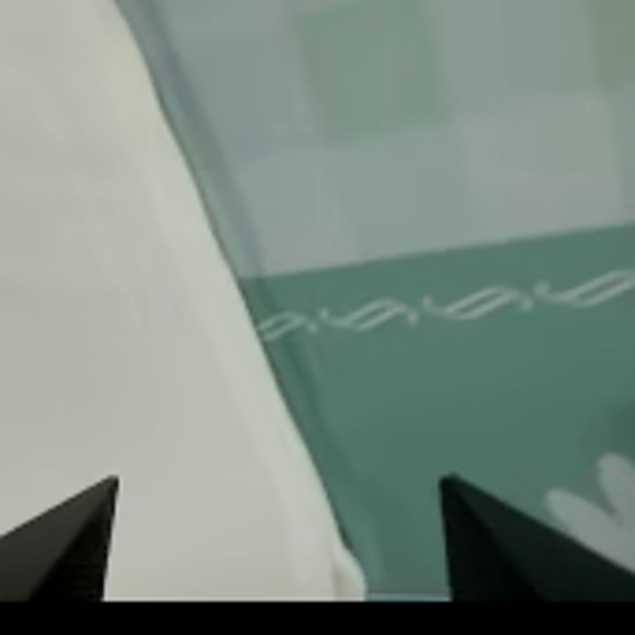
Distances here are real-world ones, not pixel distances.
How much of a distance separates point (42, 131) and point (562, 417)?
0.210 m

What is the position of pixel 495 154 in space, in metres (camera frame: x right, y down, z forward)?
(0.054, -0.049, 0.262)

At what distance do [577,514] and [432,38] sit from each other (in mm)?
165

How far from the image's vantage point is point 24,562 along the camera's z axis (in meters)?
0.142

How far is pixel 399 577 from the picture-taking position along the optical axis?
333 millimetres

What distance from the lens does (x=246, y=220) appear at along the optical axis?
0.299m

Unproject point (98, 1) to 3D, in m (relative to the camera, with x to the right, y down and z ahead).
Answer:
(-0.073, -0.105, 0.281)

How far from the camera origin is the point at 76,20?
0.286m

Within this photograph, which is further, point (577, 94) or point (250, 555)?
point (250, 555)

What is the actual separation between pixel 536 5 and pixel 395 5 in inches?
1.57

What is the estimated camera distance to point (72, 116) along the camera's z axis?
303 mm

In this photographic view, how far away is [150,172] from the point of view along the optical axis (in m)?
0.302

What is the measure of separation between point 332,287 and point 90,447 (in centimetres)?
14.3

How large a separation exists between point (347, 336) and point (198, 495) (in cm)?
10.6

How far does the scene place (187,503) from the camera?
1.182 ft

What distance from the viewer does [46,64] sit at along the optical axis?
0.297m

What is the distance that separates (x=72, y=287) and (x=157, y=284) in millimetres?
40

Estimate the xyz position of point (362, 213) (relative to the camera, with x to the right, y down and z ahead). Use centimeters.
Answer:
(1.5, -3.4, 28.3)

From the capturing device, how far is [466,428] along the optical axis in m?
0.301
